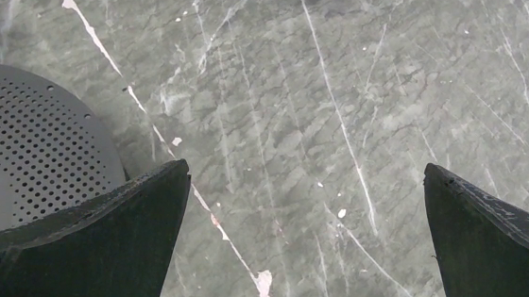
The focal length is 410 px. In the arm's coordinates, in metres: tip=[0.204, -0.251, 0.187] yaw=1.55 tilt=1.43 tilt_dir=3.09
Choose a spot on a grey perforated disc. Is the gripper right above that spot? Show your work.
Grey perforated disc: pixel (15, 140)
Where the gripper would land: (248, 266)
Gap right in the picture ≈ -0.145 m
Gap up in the picture ≈ 0.046 m
Picture right, in the arm's axes = (cos(yaw), sin(yaw)) = (cos(1.55), sin(1.55)) = (0.021, 1.000)
Picture up, in the arm's axes = (-sin(yaw), cos(yaw)) = (-1.000, 0.021)
Move = gap right × picture right + gap up × picture up = -0.145 × (0.021, 1.000) + 0.046 × (-1.000, 0.021) = (-0.049, -0.144) m
Target = tip + move = (0.204, -0.251) + (-0.049, -0.144) = (0.155, -0.395) m
Length of the move = √((-0.049)² + (-0.144)²) = 0.152 m
Lined up (within 0.02 m)? 0.152 ≥ 0.02, so no
